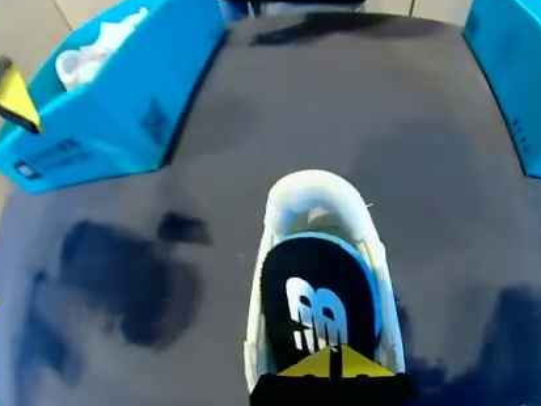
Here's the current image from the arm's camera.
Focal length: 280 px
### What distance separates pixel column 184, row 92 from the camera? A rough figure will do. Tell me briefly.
Looks like 33 centimetres.

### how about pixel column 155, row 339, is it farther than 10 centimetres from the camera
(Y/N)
Y

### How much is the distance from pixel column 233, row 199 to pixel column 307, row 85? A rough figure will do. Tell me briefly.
Around 16 centimetres.

